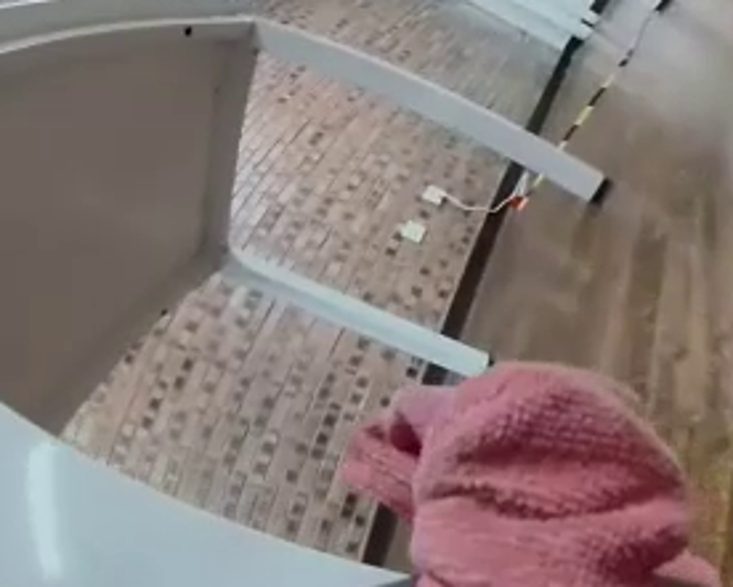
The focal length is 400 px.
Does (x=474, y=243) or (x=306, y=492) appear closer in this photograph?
(x=306, y=492)

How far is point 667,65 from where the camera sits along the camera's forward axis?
1.931 ft

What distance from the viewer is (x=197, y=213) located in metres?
0.946

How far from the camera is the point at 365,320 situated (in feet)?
3.211

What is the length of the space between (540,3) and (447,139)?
4.785 feet

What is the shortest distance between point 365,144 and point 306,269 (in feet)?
2.549

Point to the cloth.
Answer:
[540, 583]

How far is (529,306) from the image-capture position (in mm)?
806

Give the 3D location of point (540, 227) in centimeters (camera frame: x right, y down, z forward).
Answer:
(46.5, -20.1, 106.0)

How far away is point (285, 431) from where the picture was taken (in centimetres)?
161.0

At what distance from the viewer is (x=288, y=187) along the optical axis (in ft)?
6.810

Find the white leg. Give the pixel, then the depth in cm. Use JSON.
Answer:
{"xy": [359, 314], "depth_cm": 98.2}

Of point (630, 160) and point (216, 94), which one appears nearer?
point (630, 160)

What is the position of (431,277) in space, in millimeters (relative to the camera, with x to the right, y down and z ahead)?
(295, -78, 1910)

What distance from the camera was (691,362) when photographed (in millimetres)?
232

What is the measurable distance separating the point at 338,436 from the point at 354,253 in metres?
0.814

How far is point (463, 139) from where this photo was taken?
7.499 feet

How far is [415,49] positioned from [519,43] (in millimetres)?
857
